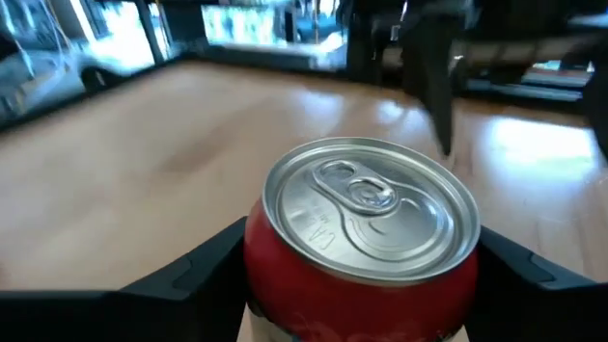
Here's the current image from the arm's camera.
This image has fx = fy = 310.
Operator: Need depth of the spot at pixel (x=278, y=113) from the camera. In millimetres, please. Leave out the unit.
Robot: 435
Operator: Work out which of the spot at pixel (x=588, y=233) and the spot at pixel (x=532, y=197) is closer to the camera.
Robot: spot at pixel (x=588, y=233)
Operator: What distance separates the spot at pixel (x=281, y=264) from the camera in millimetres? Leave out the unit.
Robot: 71
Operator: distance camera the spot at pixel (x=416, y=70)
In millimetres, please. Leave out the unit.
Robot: 200
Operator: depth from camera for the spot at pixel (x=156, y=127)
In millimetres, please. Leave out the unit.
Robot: 407
